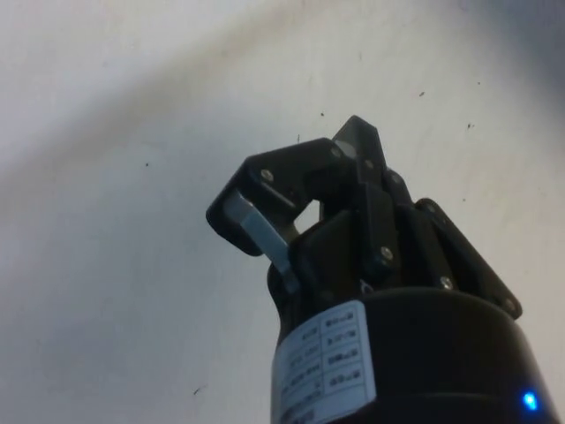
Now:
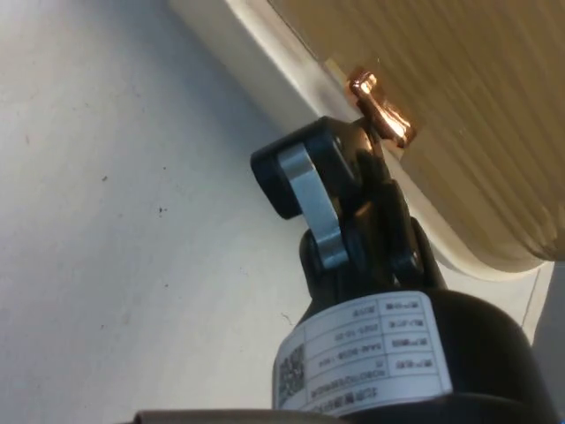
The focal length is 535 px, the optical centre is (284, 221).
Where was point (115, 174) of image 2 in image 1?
[432, 89]
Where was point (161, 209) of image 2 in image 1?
[470, 126]
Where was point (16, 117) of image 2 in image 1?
[353, 34]
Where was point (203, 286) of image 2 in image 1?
[500, 202]
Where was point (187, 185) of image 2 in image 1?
[500, 100]
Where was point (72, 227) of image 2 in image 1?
[388, 140]
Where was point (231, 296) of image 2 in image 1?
[527, 214]
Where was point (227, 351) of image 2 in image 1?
[514, 267]
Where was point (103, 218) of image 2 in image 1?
[416, 132]
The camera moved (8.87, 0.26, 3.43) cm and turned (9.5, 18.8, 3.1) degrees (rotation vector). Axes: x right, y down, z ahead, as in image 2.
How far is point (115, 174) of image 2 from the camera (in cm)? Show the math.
Match in image 1: (432, 89)
Lens distortion: small
Corrected for the turn = (432, 89) rotated by (-9.5, -18.8, -3.1) degrees = (247, 181)
Parallax in x = 247 - 115 = 132 px
Pixels from centre = 247 - 284 = -37 px
Depth = (focal length × move right - pixels from centre × move ahead) / parallax = (535 × 8.87 - (-37) × 3.43) / 132 = (4745.45 - (-126.91)) / 132 = 4872.36 / 132 = 36.9 cm
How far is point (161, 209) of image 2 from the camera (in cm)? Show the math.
Match in image 1: (470, 126)
Lens distortion: small
Corrected for the turn = (470, 126) rotated by (-9.5, -18.8, -3.1) degrees = (283, 214)
Parallax in x = 283 - 161 = 122 px
Pixels from centre = 283 - 284 = -1 px
Depth = (focal length × move right - pixels from centre × move ahead) / parallax = (535 × 8.87 - (-1) × 3.43) / 122 = (4745.45 - (-3.43)) / 122 = 4748.88 / 122 = 38.9 cm
